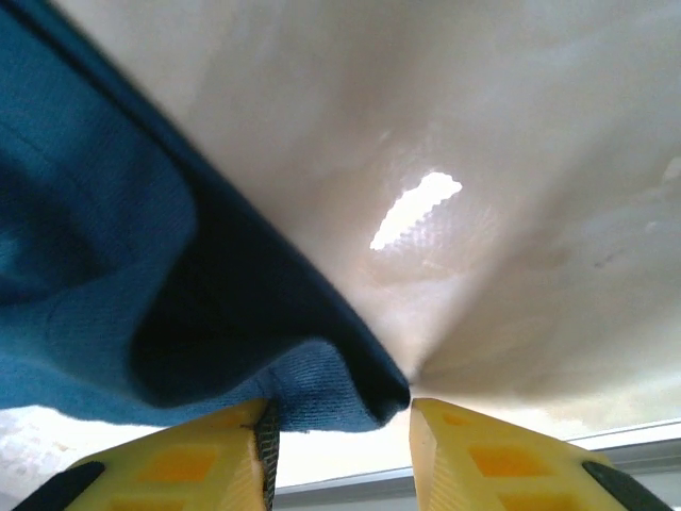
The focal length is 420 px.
Range to the surface at [536, 98]? No need to be exact. Reply in plain English.
The surface at [536, 98] sits about 44 mm away.
the surface at [244, 374] vs the surface at [206, 115], which is further away
Reply in plain English.
The surface at [244, 374] is further away.
Is the surface at [660, 164] in front of the surface at [555, 443], as seen from the camera? Write 1 for yes and 0 for no.
1
